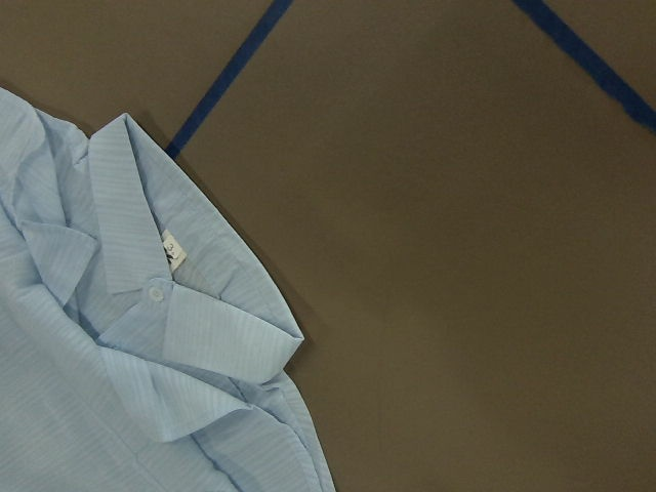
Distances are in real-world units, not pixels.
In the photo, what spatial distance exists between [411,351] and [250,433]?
0.14m

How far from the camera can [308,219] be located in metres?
0.31

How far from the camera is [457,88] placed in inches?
10.54

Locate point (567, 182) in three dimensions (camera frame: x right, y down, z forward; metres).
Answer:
(0.131, -0.034, 0.260)

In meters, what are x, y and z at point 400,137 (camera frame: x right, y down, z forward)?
(0.042, -0.063, 0.281)

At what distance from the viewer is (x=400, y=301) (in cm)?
30.1

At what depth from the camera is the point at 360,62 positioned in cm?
28.0

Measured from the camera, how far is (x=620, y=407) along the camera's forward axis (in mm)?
273

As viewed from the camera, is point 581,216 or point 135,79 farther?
point 135,79

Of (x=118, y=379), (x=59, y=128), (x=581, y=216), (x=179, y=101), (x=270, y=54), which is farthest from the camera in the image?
(x=118, y=379)

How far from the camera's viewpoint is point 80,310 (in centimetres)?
37.9

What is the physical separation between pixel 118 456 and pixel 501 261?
13.77 inches

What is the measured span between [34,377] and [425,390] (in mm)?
337

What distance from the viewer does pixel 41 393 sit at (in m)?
0.41

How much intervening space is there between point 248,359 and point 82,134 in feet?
0.67

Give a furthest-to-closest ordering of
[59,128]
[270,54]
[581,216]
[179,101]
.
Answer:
[59,128] → [179,101] → [270,54] → [581,216]

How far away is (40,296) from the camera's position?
0.39m

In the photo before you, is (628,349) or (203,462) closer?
(628,349)

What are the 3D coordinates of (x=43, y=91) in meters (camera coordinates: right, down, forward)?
(-0.214, -0.114, 0.354)

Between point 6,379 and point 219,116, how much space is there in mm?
320

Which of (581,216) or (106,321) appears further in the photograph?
(106,321)

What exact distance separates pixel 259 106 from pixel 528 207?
173mm

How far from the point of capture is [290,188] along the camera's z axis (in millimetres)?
307
